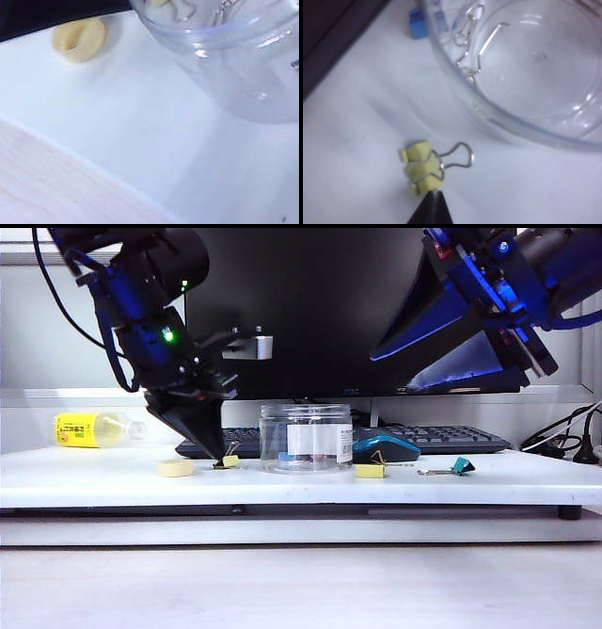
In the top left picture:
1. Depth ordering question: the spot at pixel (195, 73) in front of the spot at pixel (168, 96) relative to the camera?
yes
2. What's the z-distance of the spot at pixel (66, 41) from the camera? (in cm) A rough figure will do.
about 31 cm
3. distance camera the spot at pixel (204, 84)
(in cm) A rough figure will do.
about 21 cm
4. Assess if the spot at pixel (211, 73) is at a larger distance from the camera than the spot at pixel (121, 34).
no
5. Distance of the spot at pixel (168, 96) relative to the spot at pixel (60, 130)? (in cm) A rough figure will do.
about 7 cm
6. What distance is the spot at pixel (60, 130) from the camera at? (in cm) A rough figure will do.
about 29 cm
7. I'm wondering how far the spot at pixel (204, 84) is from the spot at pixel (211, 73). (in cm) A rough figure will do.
about 2 cm
